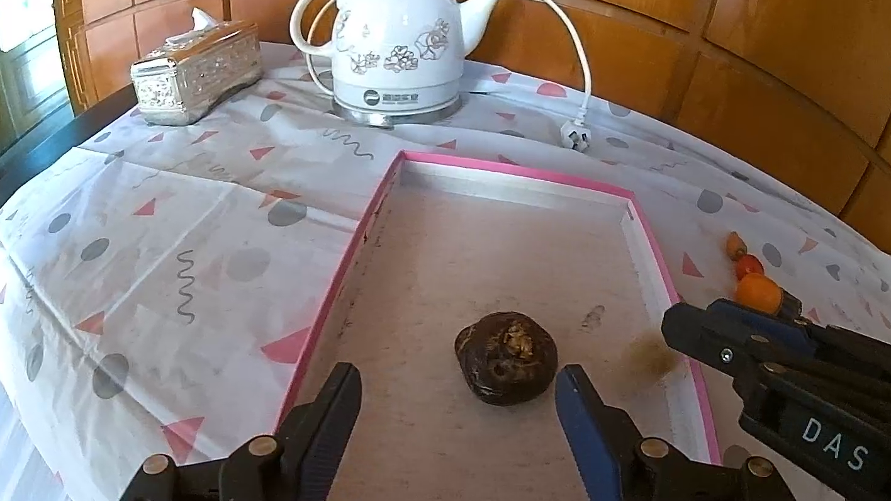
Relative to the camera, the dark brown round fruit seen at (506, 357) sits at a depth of 7 inches.
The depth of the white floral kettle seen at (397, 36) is 13 inches.
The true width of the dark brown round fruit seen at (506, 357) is 2 inches.
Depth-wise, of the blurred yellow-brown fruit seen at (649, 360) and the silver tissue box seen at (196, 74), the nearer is the blurred yellow-brown fruit.
